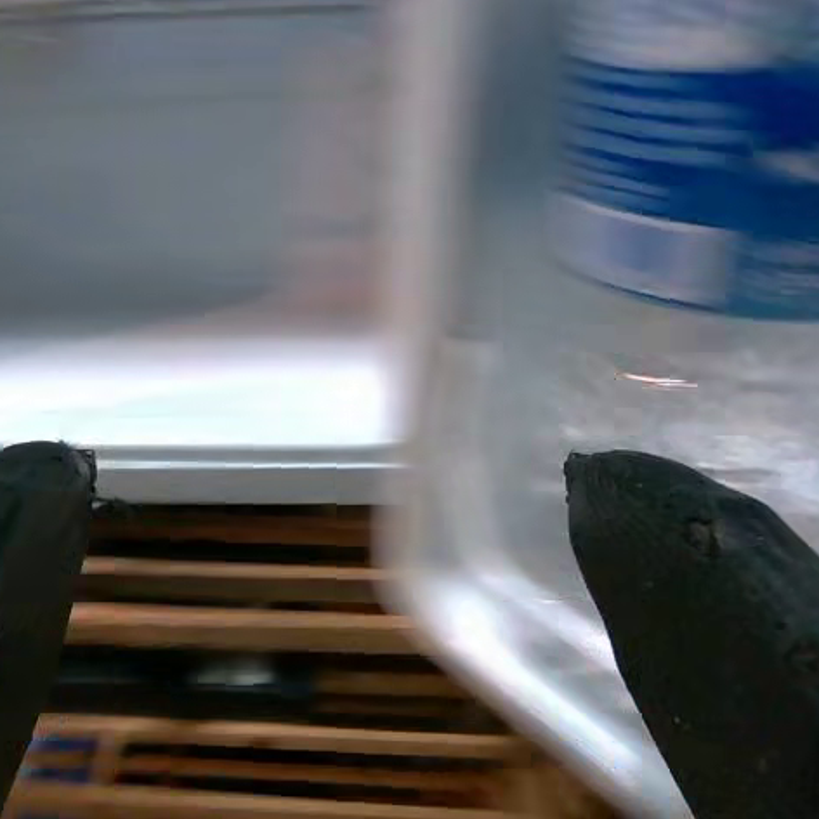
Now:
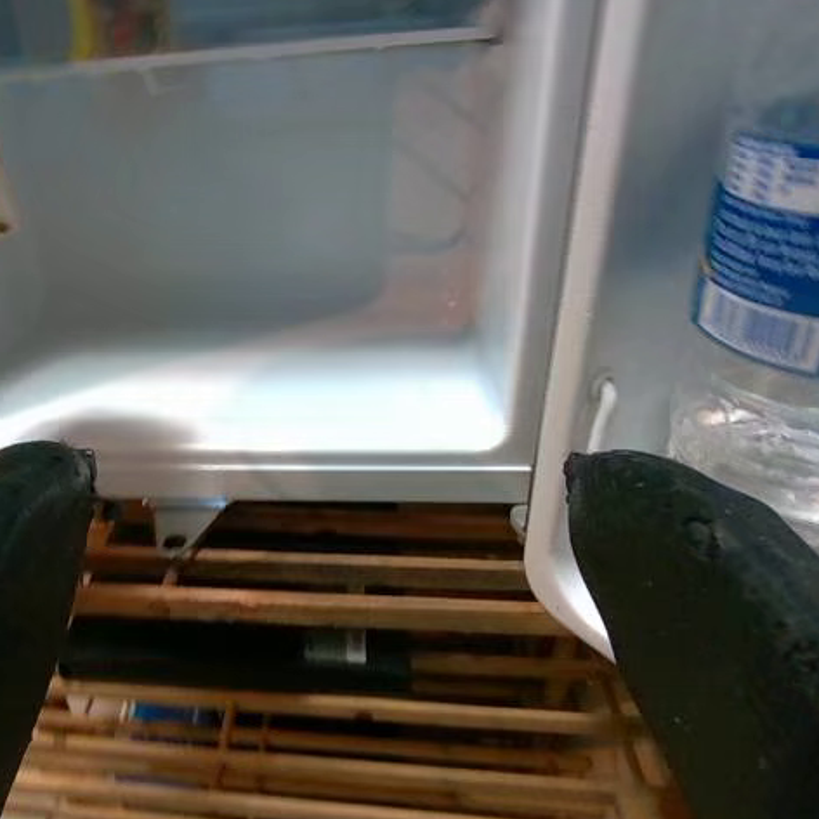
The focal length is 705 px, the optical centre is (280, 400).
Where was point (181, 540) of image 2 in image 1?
hidden
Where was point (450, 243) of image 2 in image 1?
[360, 224]
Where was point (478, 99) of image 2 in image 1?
[383, 61]
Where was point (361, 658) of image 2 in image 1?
[255, 680]
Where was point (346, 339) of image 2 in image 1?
[244, 325]
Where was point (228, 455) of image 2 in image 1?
[91, 451]
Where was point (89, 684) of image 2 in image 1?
out of view
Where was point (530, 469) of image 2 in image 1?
[428, 465]
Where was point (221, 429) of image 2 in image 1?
[88, 422]
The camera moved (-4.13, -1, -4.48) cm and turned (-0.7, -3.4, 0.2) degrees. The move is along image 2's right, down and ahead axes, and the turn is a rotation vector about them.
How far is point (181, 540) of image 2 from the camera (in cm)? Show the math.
Same point in image 1: hidden, so can't triangulate
Estimated depth ≈ 38.4 cm
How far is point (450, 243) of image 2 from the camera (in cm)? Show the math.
Same point in image 1: (360, 224)
Lens distortion: small
Without the rotation = (360, 224) rotated by (0.7, 3.4, -0.2) degrees = (402, 213)
Parallax in x = 402 - 450 = -48 px
Pixels from centre = 402 - 280 = 122 px
Depth = (focal length * move right - pixels from centre * move ahead) / parallax = (705 * (-4.13) - 122 * (-4.48)) / (-48) = (-2911.65 - (-546.56)) / (-48) = -2365.09 / (-48) = 49.3 cm
